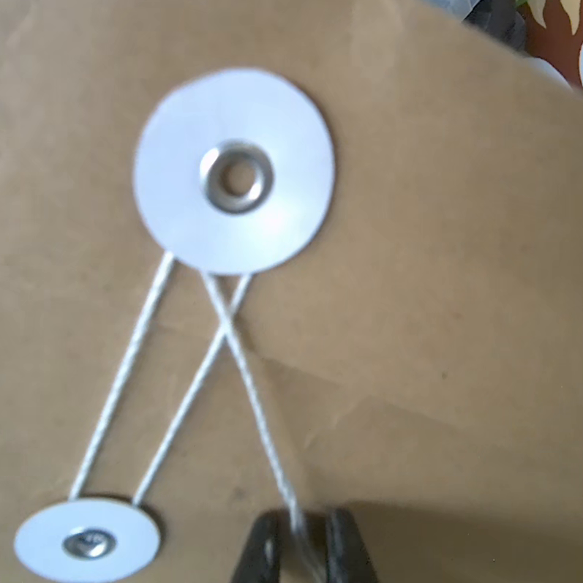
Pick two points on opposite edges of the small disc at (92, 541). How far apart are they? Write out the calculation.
Physical size ≈ 2.7 cm
Edge pixels: (14, 541), (160, 541)
Size in pixels = 160 - 14 = 146 px
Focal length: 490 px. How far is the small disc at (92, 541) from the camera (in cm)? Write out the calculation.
Distance from the camera = focal length × physical size / size in pixels = 490 × 2.7 / 146 = 9.1 cm
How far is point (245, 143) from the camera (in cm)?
6.5
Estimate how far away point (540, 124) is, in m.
0.066
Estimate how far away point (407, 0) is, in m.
0.061
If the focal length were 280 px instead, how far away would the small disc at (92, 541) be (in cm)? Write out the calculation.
Distance from the camera = focal length × physical size / size in pixels = 280 × 2.7 / 146 = 5.2 cm
